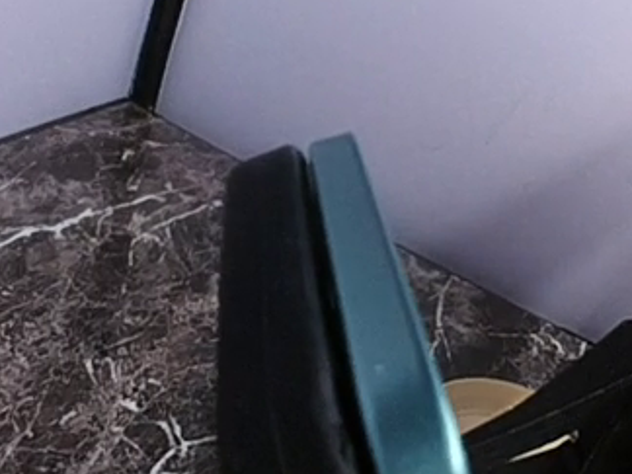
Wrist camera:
- What distance is point (x=178, y=135) from the camera at, in m? A rough figure will do. Number only.
= 0.82
- What distance is point (x=599, y=6) from the camera at, in m? A rough figure will do. Number only.
= 0.64
- What distance is point (x=63, y=106) from the camera at, in m? A rough figure will do. Number only.
= 0.78
- What distance is point (x=151, y=162) from the camera at, in m? A rough figure will do. Number only.
= 0.74
- What distance is point (x=102, y=184) from the camera at, in m? A rough figure will do. Number only.
= 0.67
- What distance is point (x=410, y=430) from the camera at, in m? A rough figure will do. Number only.
= 0.05
